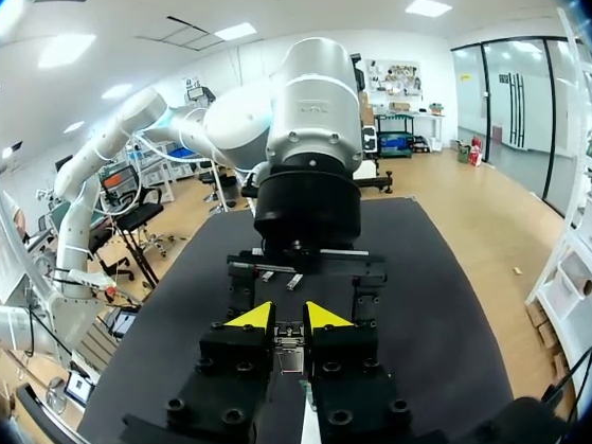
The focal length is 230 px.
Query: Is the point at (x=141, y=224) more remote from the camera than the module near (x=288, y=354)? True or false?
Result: true
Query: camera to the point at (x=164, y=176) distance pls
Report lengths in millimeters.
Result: 3384 millimeters
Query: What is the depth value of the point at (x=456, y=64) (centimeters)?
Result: 253.5 centimeters
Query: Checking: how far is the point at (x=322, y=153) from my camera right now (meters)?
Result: 0.182 meters
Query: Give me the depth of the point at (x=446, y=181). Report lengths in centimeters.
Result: 231.8 centimeters
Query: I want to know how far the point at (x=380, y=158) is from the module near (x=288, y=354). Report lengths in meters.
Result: 3.699 meters
